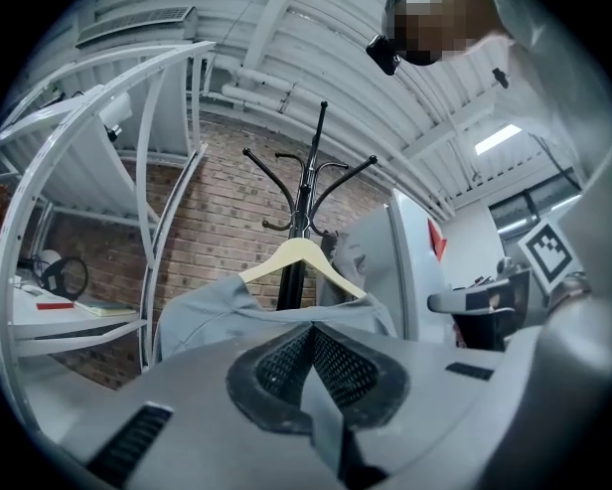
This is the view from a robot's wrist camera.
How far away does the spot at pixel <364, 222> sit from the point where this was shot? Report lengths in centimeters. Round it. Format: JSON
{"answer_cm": 60}
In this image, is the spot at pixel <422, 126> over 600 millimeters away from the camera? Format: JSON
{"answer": true}
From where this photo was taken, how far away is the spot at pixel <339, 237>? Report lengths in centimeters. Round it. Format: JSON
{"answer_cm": 42}
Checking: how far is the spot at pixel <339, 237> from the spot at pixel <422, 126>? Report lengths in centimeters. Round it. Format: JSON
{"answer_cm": 197}
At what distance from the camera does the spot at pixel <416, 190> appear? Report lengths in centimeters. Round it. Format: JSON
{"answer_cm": 173}
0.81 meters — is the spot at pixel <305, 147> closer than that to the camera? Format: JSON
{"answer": false}
